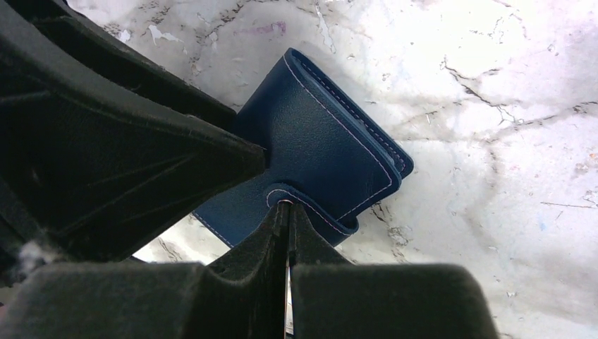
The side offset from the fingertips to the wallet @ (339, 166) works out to 2.2 cm right.
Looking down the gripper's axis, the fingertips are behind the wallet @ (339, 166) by 0.6 cm.
